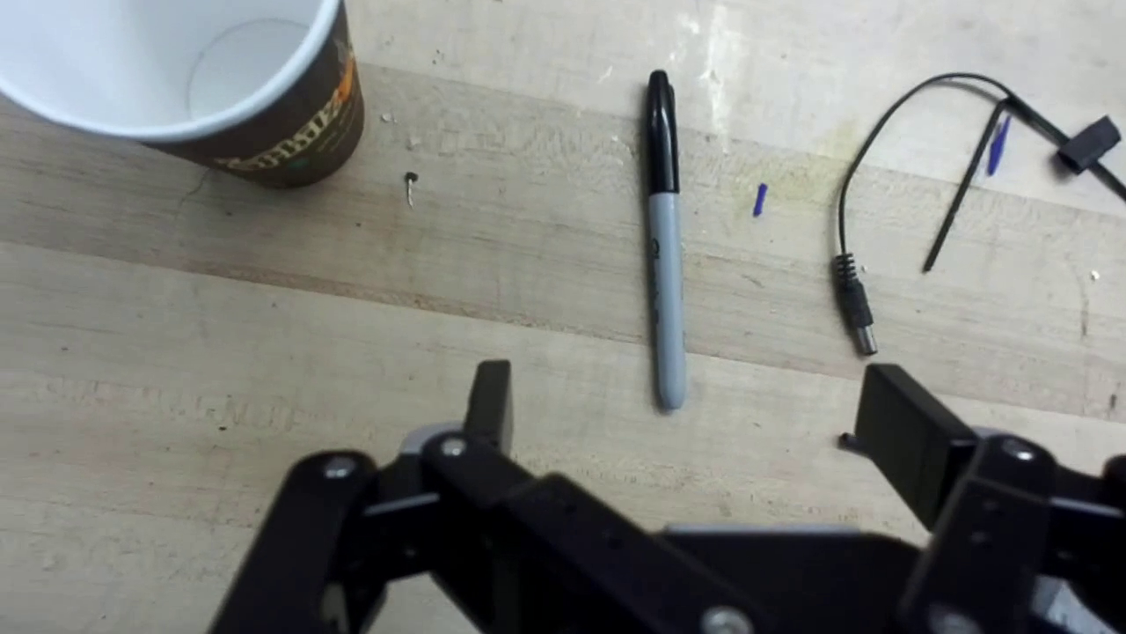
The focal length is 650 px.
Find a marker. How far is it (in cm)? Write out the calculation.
Location: (662, 108)
Opposite edges: (659, 70), (671, 409)
Apparent size = √((671 - 659)² + (409 - 70)²) = 339 px
Actual size ≈ 13.8 cm
Distance = focal length × actual size / apparent size = 650 × 13.8 / 339 = 26.5 cm
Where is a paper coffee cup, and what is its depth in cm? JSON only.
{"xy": [216, 80], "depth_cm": 23.9}
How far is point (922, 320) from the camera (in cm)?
27.9
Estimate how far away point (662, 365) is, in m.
0.26
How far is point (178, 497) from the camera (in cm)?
24.3
